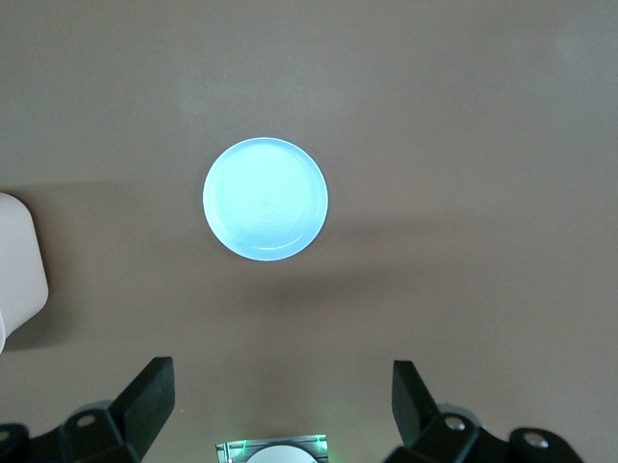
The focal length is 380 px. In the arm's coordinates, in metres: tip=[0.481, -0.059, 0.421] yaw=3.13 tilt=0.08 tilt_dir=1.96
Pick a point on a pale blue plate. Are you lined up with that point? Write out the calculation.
Pale blue plate: at (266, 199)
Going straight down, the gripper lands at: (293, 221)
Offset right in the picture ≈ -0.041 m
Offset up in the picture ≈ 0.035 m
Picture right, in the arm's axes = (cos(yaw), sin(yaw)) = (cos(3.13), sin(3.13)) = (-1.000, 0.012)
Picture up, in the arm's axes = (-sin(yaw), cos(yaw)) = (-0.012, -1.000)
Move = offset right × picture right + offset up × picture up = -0.041 × (-1.000, 0.012) + 0.035 × (-0.012, -1.000) = (0.041, -0.035) m
Goal = tip + move = (0.481, -0.059) + (0.041, -0.035) = (0.522, -0.094) m
Length of the move = √(0.041² + (-0.035)²) = 0.054 m
Lined up (within 0.02 m)? 0.054 ≥ 0.02, so no
